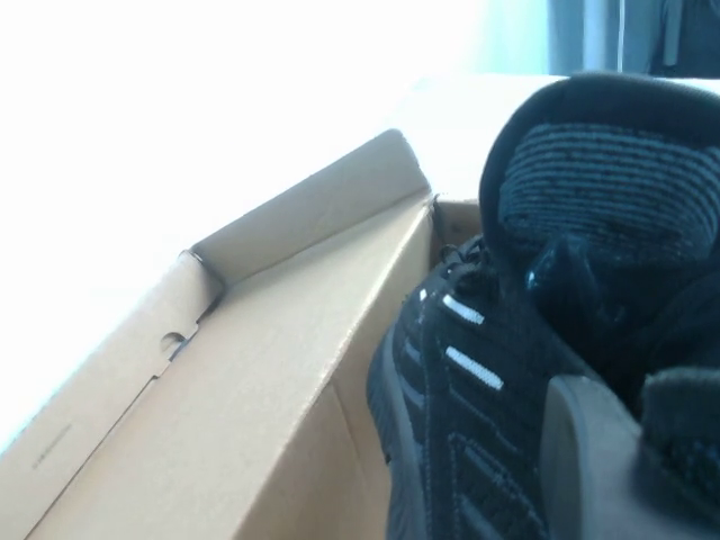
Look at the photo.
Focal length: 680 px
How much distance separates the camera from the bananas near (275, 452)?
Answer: Not in frame.
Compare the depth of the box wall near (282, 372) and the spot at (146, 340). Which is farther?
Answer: The spot at (146, 340).
